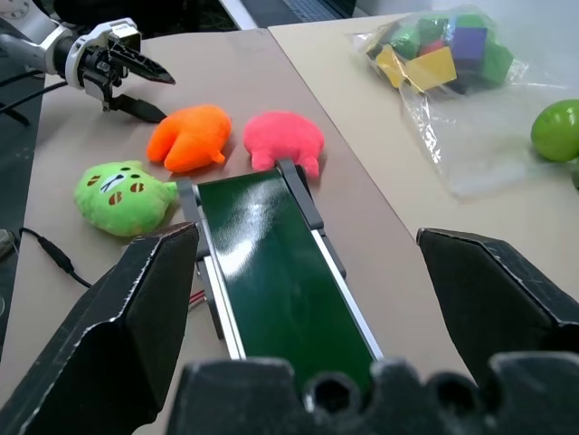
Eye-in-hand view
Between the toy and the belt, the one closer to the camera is the belt.
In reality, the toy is 4 inches wide.
